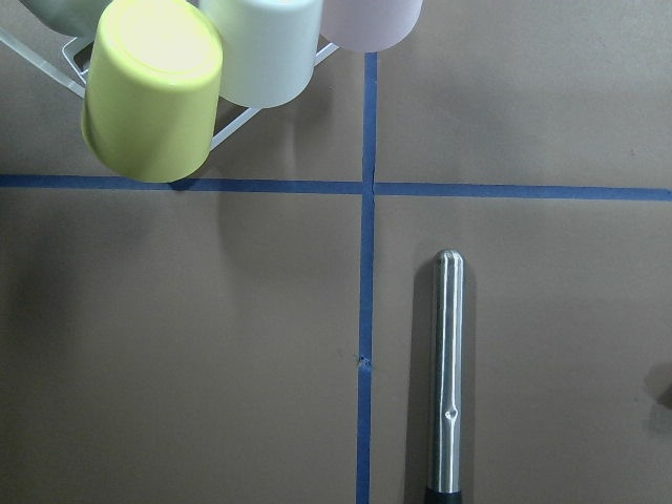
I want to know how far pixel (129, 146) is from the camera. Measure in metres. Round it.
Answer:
~0.26 m.
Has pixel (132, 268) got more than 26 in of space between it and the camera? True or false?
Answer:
False.
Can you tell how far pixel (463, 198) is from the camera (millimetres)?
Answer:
~378 mm.
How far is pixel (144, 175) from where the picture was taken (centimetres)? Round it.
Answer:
~28 cm.
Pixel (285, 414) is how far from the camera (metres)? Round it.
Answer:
~0.37 m.
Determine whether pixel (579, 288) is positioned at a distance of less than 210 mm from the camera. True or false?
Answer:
False.
